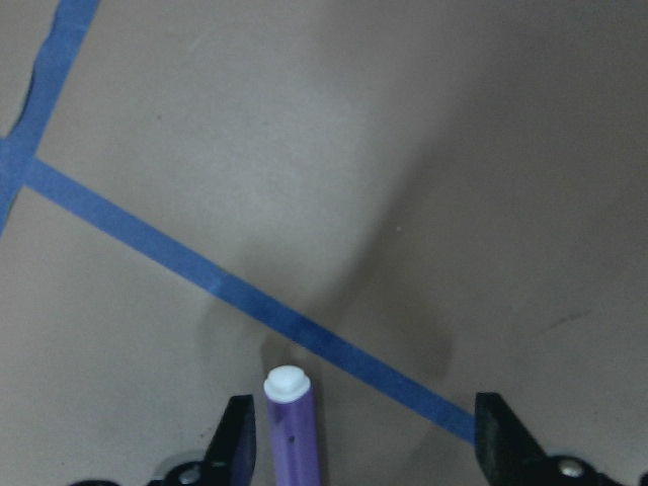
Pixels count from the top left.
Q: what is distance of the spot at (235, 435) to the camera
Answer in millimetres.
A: About 124mm
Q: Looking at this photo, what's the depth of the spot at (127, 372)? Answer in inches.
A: About 6.4in
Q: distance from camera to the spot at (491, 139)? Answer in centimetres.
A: About 13.4cm
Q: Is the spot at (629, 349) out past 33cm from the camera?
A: No
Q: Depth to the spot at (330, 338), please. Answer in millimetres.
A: About 156mm
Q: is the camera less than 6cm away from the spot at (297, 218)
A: No
